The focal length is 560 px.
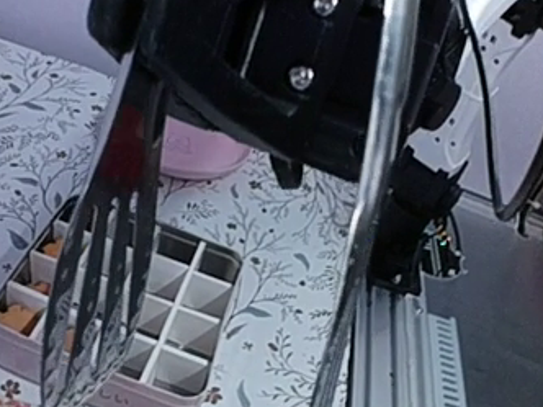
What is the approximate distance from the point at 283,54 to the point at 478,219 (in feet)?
2.568

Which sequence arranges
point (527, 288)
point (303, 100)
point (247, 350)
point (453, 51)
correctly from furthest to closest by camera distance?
point (527, 288) > point (247, 350) > point (453, 51) > point (303, 100)

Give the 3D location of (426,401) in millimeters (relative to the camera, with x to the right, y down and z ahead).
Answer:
(153, 198, 519)

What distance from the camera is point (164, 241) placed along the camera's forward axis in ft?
1.724

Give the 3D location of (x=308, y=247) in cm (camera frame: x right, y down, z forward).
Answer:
(4.3, 5.2, 65.8)

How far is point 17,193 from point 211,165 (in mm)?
249

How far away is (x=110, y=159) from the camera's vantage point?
0.108m

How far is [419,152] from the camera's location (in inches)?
23.64

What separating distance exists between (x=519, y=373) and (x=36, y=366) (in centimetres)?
51.4

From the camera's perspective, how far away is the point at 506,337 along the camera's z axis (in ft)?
2.079

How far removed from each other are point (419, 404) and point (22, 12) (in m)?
0.840

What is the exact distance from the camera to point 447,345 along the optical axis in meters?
0.593

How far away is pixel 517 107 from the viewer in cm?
81.1

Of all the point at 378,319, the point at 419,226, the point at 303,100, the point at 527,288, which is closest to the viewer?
the point at 303,100

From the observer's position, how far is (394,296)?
0.634 m

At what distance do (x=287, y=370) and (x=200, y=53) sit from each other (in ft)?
1.442

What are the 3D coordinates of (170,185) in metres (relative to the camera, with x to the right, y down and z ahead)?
(-0.122, -0.022, 0.669)

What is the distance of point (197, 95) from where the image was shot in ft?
0.369

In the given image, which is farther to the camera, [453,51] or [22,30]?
[22,30]

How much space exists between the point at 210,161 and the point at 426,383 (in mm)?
382

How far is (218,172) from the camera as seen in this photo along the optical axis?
69.0 cm

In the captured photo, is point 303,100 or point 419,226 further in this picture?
point 419,226

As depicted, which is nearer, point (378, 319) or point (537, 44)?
point (378, 319)
